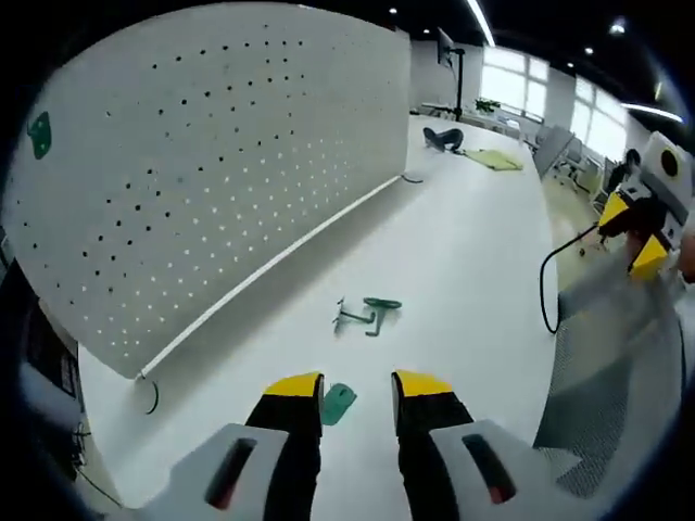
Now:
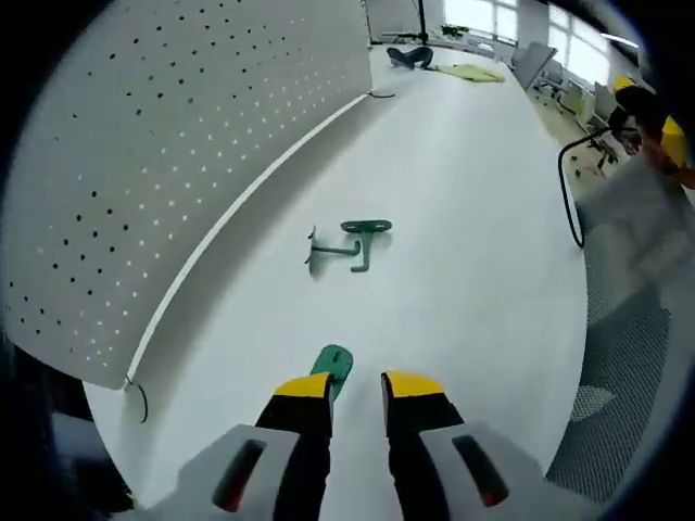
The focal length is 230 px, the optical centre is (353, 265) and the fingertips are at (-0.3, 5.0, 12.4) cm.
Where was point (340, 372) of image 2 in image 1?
[342, 404]
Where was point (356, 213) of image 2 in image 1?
[376, 290]
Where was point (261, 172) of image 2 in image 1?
[305, 232]
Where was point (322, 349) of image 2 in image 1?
[332, 387]
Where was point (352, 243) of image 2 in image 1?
[369, 313]
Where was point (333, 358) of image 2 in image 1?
[339, 394]
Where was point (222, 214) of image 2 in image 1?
[263, 260]
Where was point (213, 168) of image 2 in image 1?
[266, 220]
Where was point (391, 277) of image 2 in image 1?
[396, 344]
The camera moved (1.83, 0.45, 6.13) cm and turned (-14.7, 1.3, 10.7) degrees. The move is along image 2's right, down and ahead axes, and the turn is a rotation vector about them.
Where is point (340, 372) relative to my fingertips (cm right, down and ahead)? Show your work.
Same point in image 1: (342, 404)
Lens distortion: too large to triangulate
Depth ≈ 14.3 cm
Right of the camera ≈ -0.8 cm
Down from the camera ≈ 7.2 cm
From the fingertips = (right, down, depth) − fingertips = (-0.8, 7.2, 14.3) − (-0.3, 5.0, 12.4) = (-0.5, 2.2, 1.9) cm
Would closing now pinch that exact spot? no
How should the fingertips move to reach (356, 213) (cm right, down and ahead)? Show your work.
Same point in image 1: (376, 290)
Lens distortion: too large to triangulate
Depth ≈ 22.5 cm
Right of the camera ≈ 0.4 cm
Down from the camera ≈ -5.2 cm
From the fingertips = (right, down, depth) − fingertips = (0.4, -5.2, 22.5) − (-0.3, 5.0, 12.4) = (0.7, -10.2, 10.1) cm
Would closing now pinch that exact spot? no
